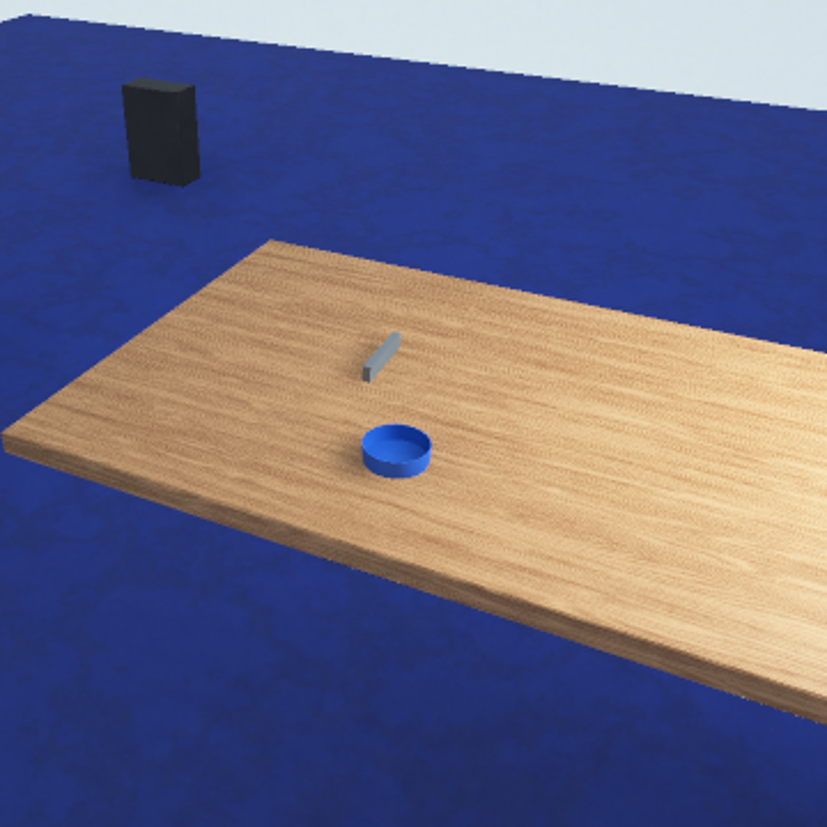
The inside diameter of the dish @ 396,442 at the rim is 72 millimetres.
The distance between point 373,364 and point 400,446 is 154 millimetres.
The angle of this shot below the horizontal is 32°.
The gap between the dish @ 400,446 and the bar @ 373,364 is 127 millimetres.
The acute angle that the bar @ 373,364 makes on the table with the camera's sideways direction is 69°.
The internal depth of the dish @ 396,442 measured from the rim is 19 millimetres.
